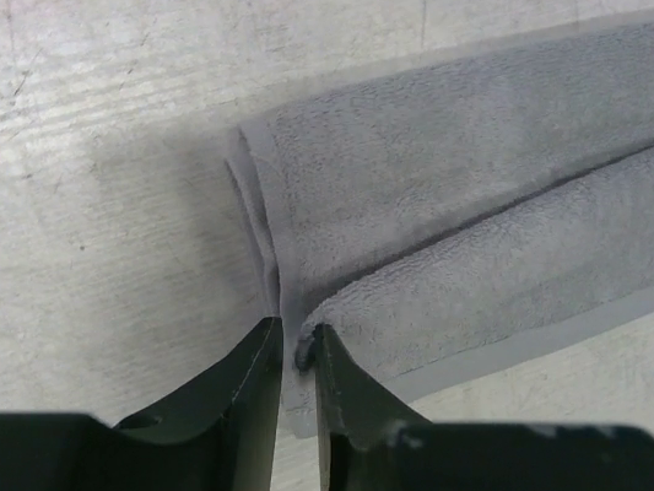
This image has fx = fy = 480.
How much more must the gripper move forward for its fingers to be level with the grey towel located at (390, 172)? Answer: ~4.9 centimetres
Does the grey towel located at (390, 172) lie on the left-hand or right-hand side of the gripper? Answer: right
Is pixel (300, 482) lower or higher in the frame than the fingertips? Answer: lower
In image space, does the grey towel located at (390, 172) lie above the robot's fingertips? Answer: yes
